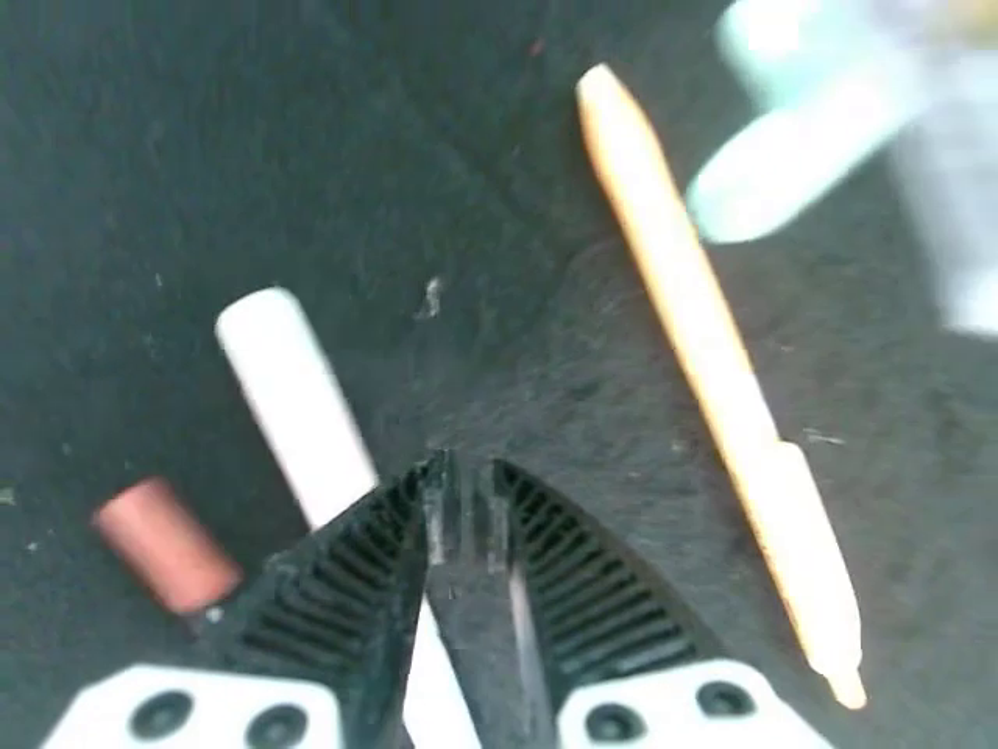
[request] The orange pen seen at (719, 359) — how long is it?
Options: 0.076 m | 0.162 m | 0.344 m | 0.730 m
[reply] 0.162 m
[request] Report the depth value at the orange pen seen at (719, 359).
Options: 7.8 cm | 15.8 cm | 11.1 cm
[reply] 15.8 cm
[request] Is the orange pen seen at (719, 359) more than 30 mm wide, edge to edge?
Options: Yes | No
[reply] No
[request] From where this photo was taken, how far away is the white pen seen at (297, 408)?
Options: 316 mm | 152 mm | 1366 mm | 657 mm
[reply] 152 mm
